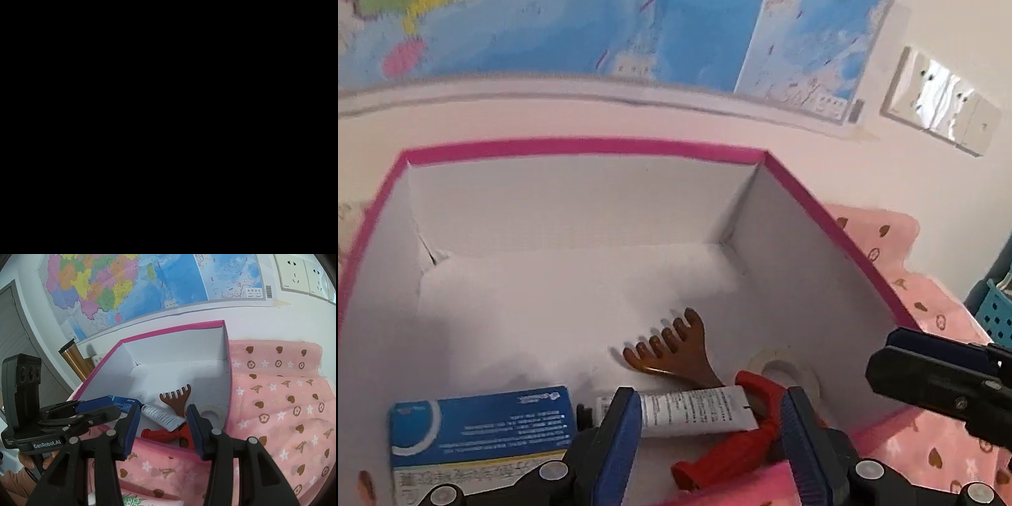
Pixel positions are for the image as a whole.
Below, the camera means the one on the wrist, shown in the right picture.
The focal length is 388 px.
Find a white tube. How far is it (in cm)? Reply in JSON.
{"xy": [691, 409], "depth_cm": 20.2}
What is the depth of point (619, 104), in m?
0.270
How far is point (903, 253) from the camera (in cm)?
47.3
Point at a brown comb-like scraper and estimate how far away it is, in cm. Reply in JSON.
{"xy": [672, 352], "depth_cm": 25.8}
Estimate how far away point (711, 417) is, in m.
0.201
